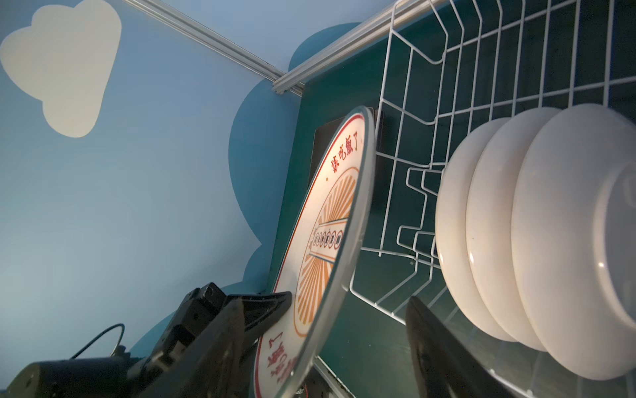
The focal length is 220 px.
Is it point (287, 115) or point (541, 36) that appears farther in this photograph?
point (287, 115)

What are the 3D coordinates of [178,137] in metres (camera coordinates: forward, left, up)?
(0.648, 0.413, 0.119)

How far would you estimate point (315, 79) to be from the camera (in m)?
0.76

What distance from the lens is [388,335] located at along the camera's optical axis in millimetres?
393

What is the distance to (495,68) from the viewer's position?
0.33 m

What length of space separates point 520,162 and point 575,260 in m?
0.07

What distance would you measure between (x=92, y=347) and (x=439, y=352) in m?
0.85

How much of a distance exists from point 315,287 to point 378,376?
0.34 metres

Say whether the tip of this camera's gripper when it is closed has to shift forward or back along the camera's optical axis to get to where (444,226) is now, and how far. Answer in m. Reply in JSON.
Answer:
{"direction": "forward", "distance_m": 0.094}

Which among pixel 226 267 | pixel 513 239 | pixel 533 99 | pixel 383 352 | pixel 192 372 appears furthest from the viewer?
pixel 226 267

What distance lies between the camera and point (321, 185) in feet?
0.88

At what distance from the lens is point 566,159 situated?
15.3cm

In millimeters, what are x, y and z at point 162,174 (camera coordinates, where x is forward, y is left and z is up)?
(629, 447, 18)

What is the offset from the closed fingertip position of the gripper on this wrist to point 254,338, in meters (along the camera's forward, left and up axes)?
(0.100, 0.056, -0.078)

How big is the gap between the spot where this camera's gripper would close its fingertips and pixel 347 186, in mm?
115

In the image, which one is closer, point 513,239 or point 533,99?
point 513,239

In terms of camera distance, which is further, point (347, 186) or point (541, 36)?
point (541, 36)

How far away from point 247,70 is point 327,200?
26.89 inches

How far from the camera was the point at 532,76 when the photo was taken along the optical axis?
0.30 metres

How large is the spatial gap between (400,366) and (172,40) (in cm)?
89.2

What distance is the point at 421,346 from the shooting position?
8.1 centimetres

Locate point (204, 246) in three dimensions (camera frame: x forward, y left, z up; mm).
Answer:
(705, 365, -192)

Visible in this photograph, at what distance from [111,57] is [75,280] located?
0.52 metres

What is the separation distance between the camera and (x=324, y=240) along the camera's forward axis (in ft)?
0.67

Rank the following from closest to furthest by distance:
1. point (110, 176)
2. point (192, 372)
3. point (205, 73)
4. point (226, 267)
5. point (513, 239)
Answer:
point (192, 372), point (513, 239), point (110, 176), point (205, 73), point (226, 267)

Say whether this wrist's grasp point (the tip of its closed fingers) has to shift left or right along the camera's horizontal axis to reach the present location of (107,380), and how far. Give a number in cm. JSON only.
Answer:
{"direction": "left", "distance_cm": 17.3}

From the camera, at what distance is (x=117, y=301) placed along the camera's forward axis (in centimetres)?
58.4
